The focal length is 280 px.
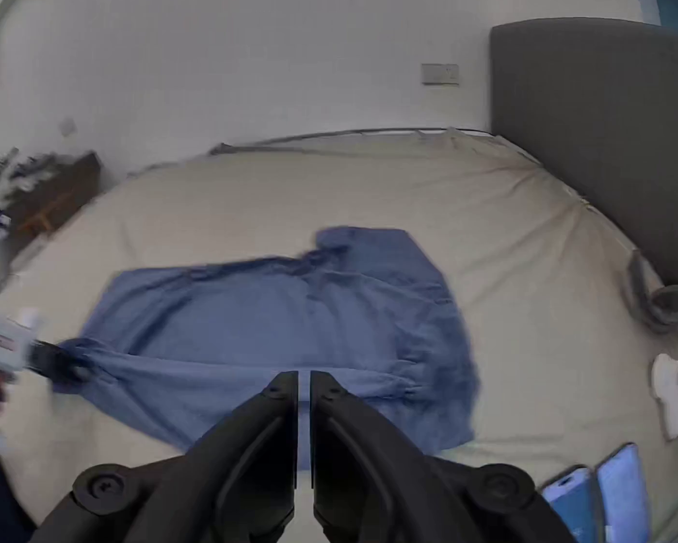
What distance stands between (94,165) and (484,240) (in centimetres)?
204.3

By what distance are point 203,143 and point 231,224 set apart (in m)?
0.930

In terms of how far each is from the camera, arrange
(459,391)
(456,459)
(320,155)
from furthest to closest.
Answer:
(320,155), (459,391), (456,459)

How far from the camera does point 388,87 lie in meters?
1.027

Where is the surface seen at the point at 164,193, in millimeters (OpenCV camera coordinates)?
(-649, -293, 864)

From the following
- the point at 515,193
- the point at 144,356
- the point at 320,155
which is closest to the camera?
the point at 144,356

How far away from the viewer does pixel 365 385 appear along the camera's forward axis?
289 millimetres

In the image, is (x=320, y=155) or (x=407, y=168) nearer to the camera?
(x=407, y=168)

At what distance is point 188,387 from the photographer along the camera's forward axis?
11.68 inches

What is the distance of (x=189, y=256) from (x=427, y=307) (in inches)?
18.37

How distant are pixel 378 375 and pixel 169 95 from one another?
4.960ft

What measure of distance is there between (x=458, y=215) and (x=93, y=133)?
1.970m

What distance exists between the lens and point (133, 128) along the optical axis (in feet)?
3.651

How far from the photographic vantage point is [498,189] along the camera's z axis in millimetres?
622

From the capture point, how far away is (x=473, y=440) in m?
0.241

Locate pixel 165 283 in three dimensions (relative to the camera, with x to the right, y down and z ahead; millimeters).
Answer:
(-325, 25, 451)

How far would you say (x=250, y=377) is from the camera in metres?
0.306

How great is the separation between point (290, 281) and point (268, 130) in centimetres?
104.1

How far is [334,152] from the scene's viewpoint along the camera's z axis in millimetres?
932

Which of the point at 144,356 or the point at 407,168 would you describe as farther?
the point at 407,168

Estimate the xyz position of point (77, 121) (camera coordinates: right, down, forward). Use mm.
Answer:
(-1618, -955, 1012)

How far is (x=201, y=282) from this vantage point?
0.448 m

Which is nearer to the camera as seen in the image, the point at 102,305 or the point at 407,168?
the point at 102,305
